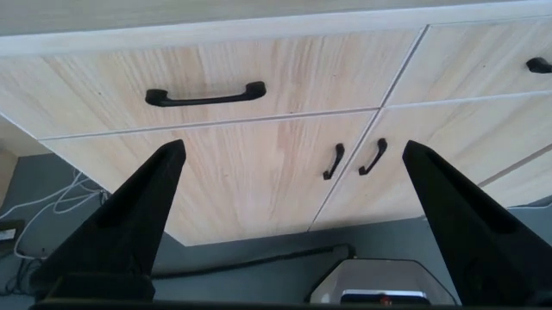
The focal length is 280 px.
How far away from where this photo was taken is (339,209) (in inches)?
32.14

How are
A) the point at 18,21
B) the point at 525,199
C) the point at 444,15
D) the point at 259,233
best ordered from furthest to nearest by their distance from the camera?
the point at 525,199, the point at 259,233, the point at 444,15, the point at 18,21

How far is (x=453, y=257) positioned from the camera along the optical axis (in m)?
0.098

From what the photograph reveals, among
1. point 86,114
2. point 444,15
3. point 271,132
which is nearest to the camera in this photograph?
point 444,15

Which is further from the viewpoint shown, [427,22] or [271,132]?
[271,132]

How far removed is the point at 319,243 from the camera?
1033 mm

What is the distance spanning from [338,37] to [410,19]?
67 mm

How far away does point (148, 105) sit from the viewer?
322 mm

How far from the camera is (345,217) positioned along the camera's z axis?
91.7 cm

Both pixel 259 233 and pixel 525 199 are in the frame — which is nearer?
pixel 259 233

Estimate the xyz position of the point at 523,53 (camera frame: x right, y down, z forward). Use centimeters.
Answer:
(28.2, -12.0, 33.5)

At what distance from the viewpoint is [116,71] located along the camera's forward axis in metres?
0.272

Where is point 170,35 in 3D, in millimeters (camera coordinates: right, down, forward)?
(-92, -105, 246)

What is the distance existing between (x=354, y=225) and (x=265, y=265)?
346 mm

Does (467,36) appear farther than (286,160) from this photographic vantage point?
No

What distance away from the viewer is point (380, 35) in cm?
27.9

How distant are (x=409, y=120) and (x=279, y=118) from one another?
0.653 feet

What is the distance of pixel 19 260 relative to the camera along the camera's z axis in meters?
0.963

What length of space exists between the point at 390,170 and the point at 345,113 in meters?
0.274

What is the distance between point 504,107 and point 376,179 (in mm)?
264

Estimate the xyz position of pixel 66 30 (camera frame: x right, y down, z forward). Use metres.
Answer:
(-0.170, -0.103, 0.232)

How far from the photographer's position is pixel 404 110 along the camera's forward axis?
0.405 meters

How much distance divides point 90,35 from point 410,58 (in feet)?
1.005
